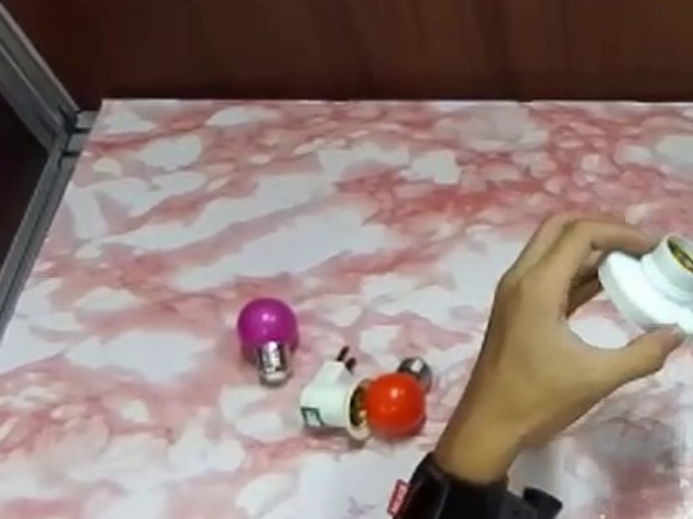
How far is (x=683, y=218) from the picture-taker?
70.8 centimetres

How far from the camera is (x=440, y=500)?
44.3 cm

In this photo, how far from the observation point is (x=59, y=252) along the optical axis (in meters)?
0.852

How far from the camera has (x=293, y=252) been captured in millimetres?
787

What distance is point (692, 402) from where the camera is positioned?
1.990 feet

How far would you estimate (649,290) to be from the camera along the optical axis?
46.3 cm

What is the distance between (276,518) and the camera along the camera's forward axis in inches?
25.42

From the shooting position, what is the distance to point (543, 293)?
456mm
